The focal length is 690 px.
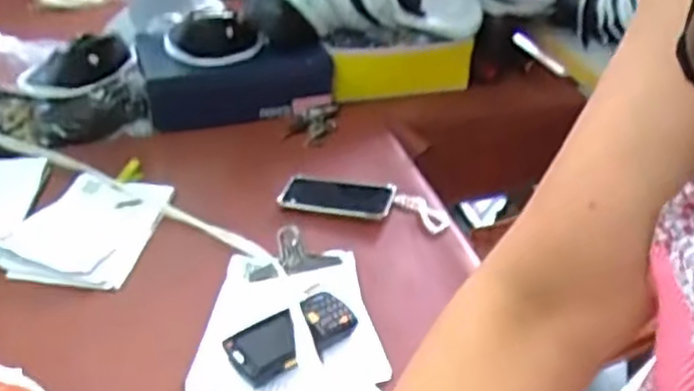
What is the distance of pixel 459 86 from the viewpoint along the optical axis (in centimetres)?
142.0

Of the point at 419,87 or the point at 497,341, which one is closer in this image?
the point at 497,341

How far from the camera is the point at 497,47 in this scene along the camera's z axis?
1574 mm

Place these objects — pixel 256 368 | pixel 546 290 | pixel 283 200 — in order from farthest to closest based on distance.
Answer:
pixel 283 200
pixel 256 368
pixel 546 290

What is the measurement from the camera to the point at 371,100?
135.2cm

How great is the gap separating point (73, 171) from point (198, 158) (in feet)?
0.655

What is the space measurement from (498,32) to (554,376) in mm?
1313

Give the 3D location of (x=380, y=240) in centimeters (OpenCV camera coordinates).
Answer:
(4.5, 6.0, 92.1)

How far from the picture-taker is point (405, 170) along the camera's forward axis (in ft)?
4.180

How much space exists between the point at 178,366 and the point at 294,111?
599 millimetres

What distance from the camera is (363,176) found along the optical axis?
1246mm

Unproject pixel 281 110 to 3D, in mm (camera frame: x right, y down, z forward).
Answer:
(-119, -154, 1243)

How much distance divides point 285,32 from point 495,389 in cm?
103.0

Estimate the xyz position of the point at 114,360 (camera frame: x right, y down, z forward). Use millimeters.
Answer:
(-263, 187, 776)

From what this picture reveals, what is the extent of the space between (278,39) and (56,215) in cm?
52.6

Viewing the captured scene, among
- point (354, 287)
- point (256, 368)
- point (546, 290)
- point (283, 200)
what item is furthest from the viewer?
point (283, 200)

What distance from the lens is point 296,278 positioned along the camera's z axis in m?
0.860

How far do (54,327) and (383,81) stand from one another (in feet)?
2.535

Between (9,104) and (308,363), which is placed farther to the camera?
(9,104)

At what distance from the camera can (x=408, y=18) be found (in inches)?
55.67

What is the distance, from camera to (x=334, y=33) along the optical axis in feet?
4.427

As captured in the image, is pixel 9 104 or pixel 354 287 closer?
pixel 354 287

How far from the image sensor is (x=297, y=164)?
1175 mm
